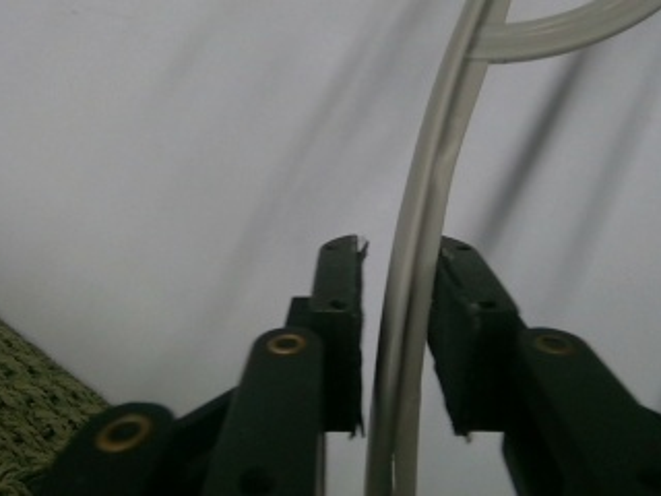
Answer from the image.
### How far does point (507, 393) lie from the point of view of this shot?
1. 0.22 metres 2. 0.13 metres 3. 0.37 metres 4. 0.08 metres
4

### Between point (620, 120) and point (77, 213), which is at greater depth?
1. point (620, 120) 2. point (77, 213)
2

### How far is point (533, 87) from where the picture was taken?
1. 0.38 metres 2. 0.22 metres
2

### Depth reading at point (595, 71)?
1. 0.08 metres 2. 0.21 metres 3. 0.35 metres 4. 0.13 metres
2

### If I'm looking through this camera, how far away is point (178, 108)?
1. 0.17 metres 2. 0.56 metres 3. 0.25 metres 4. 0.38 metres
3

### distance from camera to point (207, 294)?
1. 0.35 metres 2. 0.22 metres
2

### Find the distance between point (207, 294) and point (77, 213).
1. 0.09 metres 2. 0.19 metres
1

